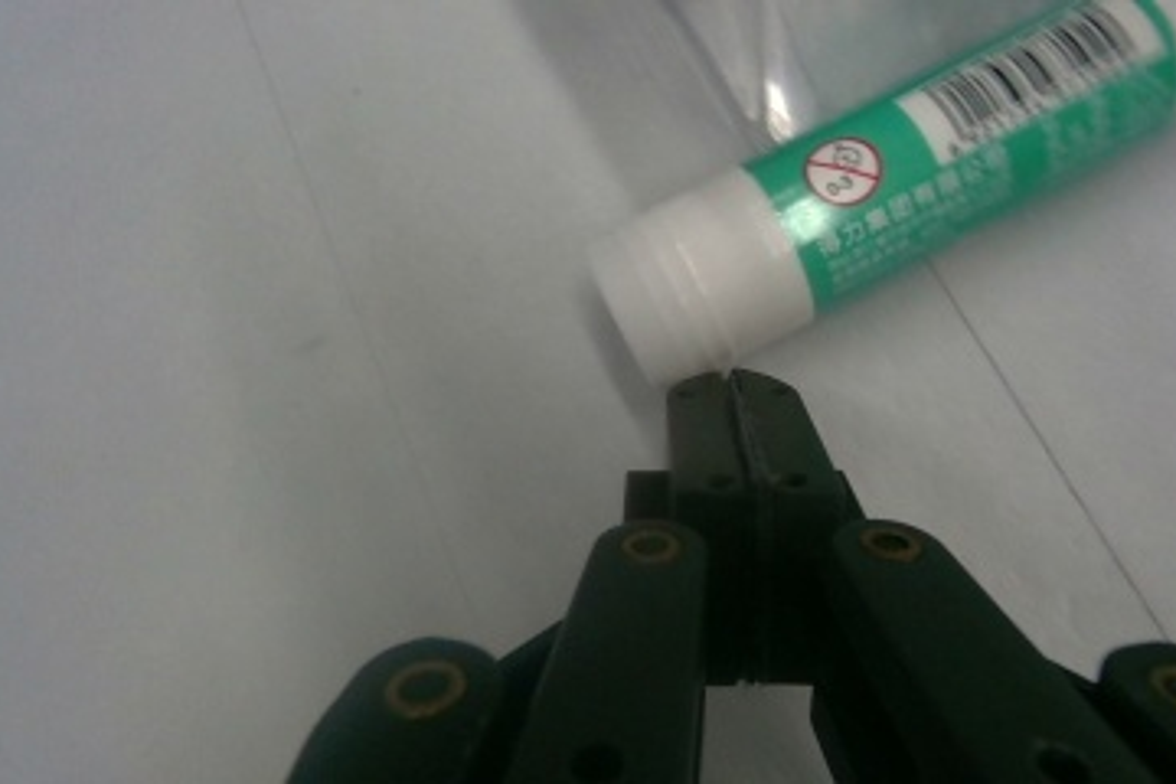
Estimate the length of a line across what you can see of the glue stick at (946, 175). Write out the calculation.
Actual size ≈ 2.4 cm
Edges: (901, 85), (972, 225)
Apparent size = √((972 - 901)² + (225 - 85)²) = 157 px
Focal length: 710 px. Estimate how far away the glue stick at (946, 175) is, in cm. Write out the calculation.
Distance from the camera = focal length · actual size / apparent size = 710 · 2.4 / 157 = 10.9 cm
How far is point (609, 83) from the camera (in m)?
0.130
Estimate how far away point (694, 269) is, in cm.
10.9
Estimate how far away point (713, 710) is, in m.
0.102
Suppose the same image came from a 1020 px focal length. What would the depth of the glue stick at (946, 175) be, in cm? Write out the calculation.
Distance from the camera = focal length · actual size / apparent size = 1020 · 2.4 / 157 = 15.6 cm
